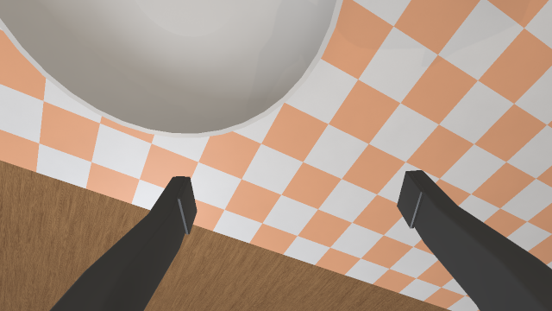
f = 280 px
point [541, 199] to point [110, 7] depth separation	0.093 m
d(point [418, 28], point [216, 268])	1.577 m
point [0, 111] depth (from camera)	0.203 m
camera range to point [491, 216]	0.268 m
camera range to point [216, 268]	1.534 m
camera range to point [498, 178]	0.245 m
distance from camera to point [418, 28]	0.181 m
